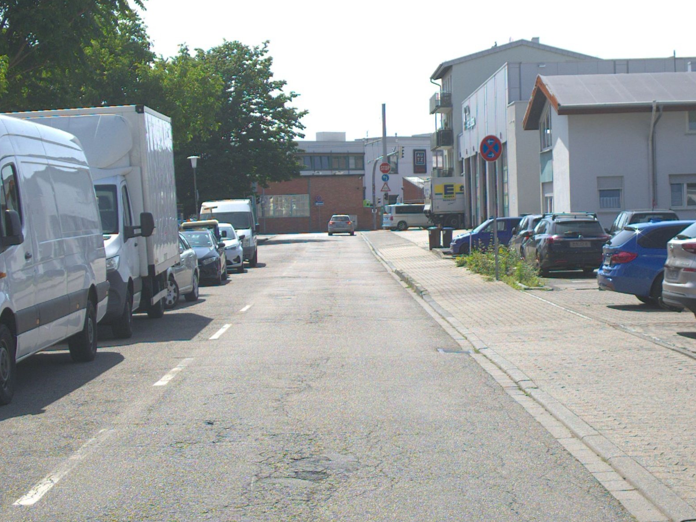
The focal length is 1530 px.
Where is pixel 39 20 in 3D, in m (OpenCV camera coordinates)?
(-7.10, -5.49, 35.25)

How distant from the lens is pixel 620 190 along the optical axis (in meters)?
64.7

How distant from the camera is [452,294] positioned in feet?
100

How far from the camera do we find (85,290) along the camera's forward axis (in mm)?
16143

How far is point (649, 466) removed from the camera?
9834 mm

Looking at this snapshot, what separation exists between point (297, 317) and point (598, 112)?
34.1 meters

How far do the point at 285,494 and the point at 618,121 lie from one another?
4922cm

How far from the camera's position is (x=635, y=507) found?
8709 millimetres

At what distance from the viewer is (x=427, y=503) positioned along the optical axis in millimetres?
8913

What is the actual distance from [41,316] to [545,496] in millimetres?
6335

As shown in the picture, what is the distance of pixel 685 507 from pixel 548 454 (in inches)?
87.0

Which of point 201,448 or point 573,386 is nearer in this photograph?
point 201,448

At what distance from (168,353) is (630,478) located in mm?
10444

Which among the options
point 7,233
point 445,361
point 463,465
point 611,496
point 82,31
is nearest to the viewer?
point 611,496

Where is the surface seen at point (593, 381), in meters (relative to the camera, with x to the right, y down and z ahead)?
(2.43, 1.18, 15.12)

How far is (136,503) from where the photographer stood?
8.86 m

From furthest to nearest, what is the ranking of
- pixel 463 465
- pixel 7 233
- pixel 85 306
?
pixel 85 306, pixel 7 233, pixel 463 465

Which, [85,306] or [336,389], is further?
[85,306]

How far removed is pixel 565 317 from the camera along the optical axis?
76.2 feet

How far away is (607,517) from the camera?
843 cm

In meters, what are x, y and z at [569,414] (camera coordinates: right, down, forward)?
(1.83, 1.25, 12.60)

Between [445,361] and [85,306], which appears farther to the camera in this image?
[445,361]

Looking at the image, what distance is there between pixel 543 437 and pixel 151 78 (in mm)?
50637
